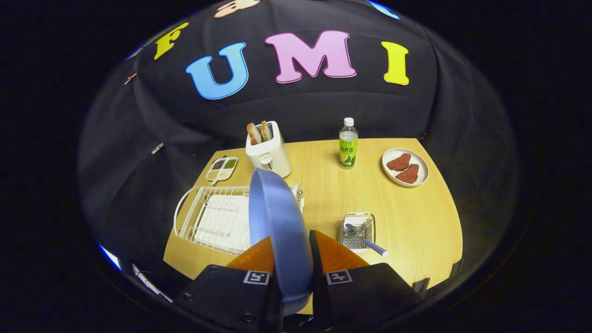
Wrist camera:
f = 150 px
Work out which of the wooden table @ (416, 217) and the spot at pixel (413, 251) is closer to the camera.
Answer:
the spot at pixel (413, 251)
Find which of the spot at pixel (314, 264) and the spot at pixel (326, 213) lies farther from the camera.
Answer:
the spot at pixel (326, 213)
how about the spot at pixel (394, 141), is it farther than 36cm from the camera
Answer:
yes
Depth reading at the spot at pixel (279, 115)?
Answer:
65.0cm
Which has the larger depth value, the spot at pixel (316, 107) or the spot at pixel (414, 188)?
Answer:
the spot at pixel (316, 107)
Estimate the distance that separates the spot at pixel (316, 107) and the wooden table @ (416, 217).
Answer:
62.8cm
